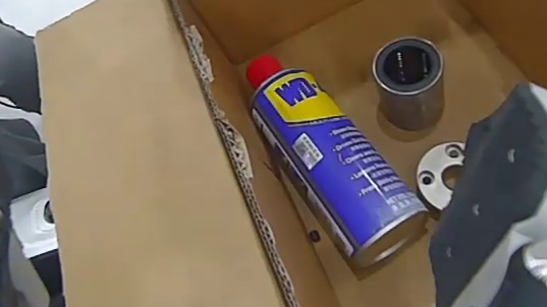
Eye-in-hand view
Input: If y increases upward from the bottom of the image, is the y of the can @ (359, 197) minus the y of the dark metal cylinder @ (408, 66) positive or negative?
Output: negative
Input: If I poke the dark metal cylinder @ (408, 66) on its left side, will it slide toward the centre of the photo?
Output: no
